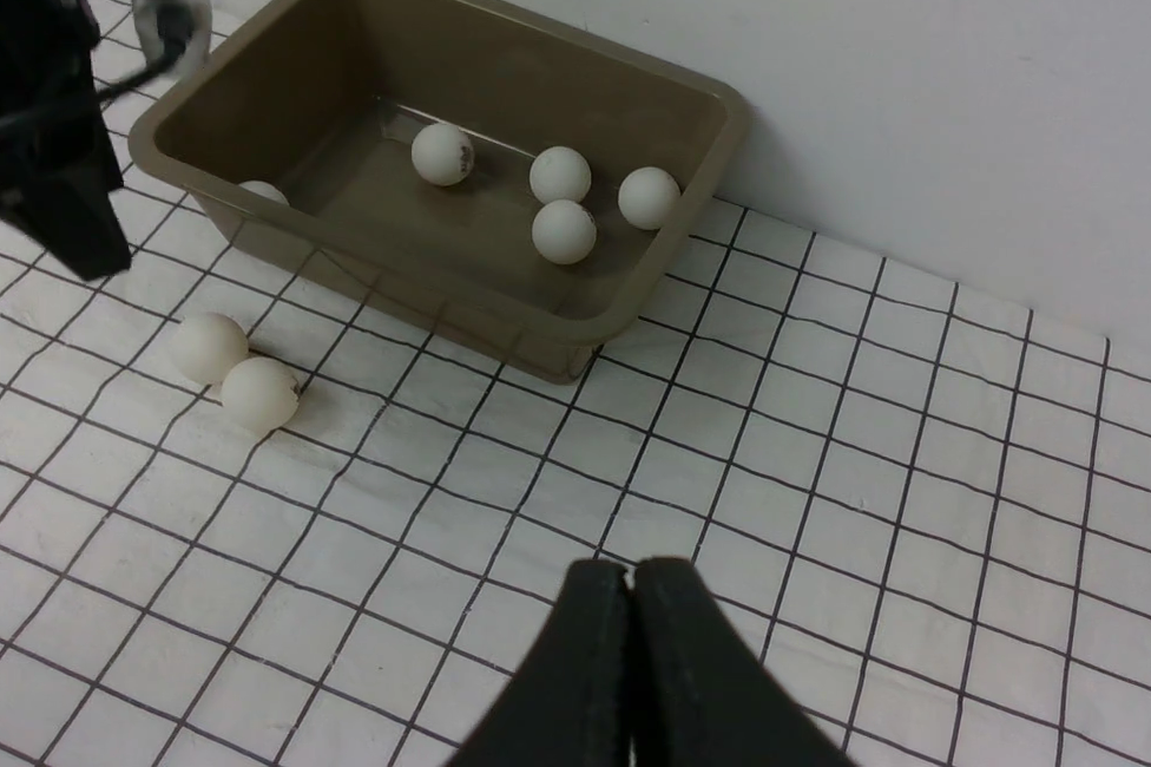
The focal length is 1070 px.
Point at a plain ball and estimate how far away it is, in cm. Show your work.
Position in the image: (558, 169)
Edges: (530, 175), (591, 175)
Apparent size = 591 - 530 = 61 px
Actual size ≈ 4.0 cm
Distance from the camera = focal length × actual size / apparent size = 1070 × 4.0 / 61 = 70.2 cm
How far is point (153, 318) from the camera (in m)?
0.64
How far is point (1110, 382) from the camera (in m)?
0.66
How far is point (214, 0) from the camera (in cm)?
82.9
